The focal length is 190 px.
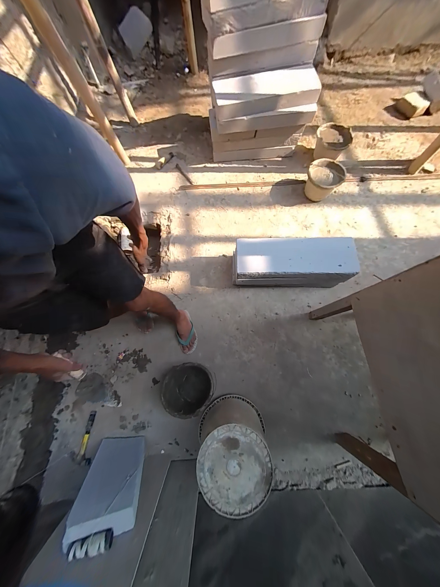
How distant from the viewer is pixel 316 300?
3.691 ft

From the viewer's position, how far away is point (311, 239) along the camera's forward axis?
99.0 cm

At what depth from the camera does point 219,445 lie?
2.153ft

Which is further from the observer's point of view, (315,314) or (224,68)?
(224,68)

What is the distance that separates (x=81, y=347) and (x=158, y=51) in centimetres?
270.9

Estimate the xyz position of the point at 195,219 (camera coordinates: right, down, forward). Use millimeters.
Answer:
(-169, -523, 1316)

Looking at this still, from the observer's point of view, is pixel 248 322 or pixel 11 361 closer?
pixel 11 361

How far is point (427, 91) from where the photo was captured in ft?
4.90

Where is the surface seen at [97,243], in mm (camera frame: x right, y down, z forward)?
(-302, -124, 461)

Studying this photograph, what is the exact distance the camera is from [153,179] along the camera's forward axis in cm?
145.1

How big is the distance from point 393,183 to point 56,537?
2.46 meters

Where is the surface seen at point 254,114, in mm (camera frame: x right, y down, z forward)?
(213, -1095, 1142)

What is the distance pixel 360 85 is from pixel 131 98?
209.1 centimetres

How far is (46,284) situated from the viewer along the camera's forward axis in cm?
41.5

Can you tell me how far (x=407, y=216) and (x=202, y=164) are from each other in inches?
59.71

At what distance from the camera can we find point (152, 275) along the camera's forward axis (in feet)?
4.05

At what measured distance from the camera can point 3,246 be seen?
14.2cm

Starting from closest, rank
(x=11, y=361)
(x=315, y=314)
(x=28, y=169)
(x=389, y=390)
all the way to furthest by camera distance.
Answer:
(x=28, y=169) → (x=11, y=361) → (x=389, y=390) → (x=315, y=314)

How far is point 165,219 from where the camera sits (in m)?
1.35

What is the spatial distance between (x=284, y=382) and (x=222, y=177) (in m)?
1.47

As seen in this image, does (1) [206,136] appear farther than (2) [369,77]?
No

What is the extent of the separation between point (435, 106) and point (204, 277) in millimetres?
2332

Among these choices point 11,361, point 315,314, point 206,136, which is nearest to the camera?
point 11,361
